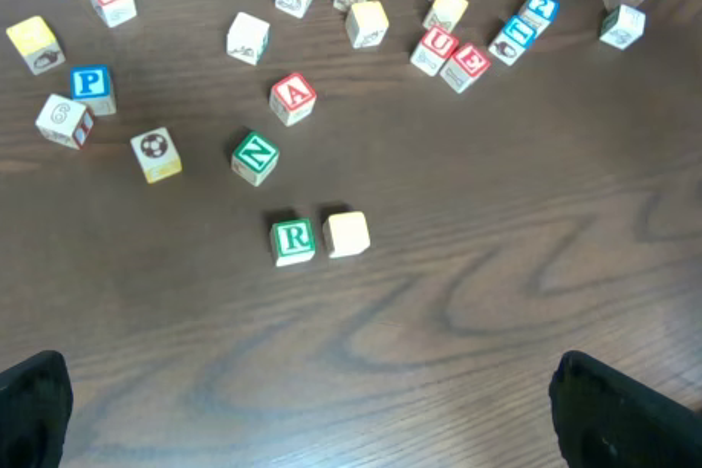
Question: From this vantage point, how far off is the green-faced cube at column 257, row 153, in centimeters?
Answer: Around 41.4 centimeters.

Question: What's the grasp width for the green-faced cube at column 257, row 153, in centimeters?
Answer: I'd put it at 3.9 centimeters.

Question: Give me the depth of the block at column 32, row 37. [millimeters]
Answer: 412 millimeters.

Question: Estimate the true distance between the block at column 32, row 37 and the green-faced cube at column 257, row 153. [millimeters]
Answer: About 212 millimeters apart.

